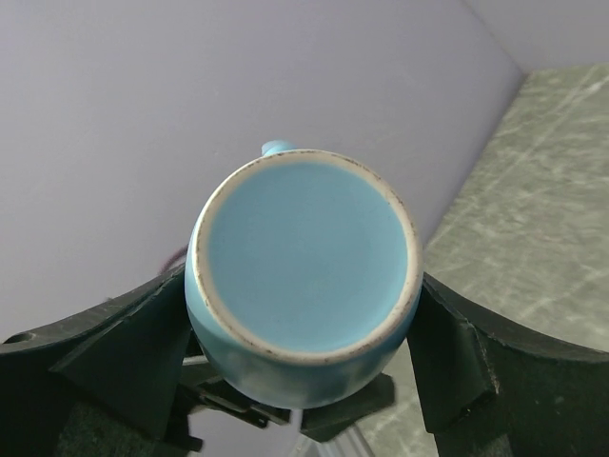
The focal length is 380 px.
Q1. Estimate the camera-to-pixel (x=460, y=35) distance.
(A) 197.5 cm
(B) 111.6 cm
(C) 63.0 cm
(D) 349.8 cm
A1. C

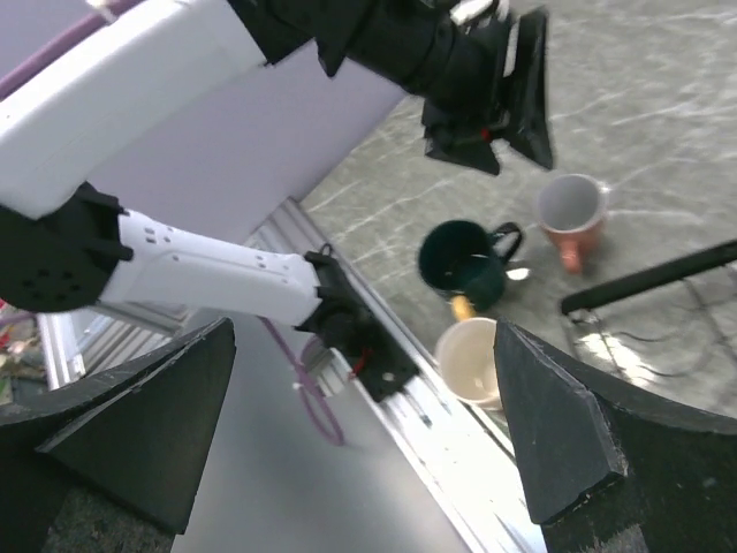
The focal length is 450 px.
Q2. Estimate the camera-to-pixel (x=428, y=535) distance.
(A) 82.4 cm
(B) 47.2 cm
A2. B

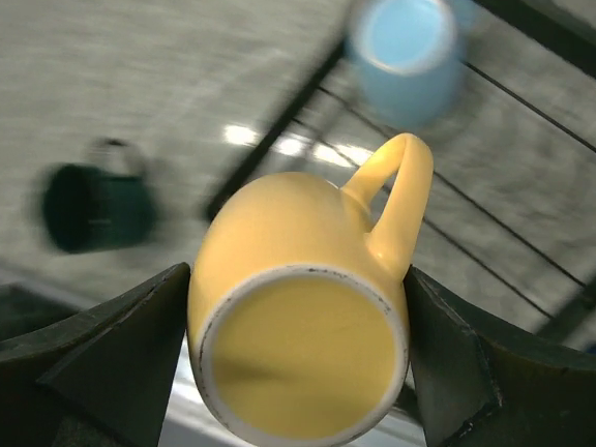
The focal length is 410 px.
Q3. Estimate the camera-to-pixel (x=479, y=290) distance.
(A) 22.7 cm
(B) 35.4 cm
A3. B

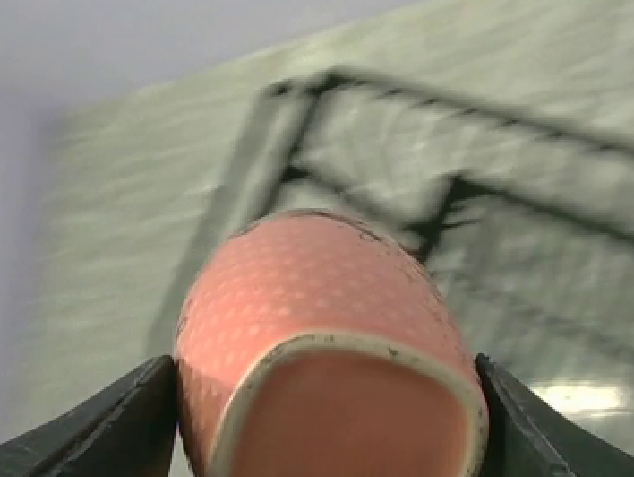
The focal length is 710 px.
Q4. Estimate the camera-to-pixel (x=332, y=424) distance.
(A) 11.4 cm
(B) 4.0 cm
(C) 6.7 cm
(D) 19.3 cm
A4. A

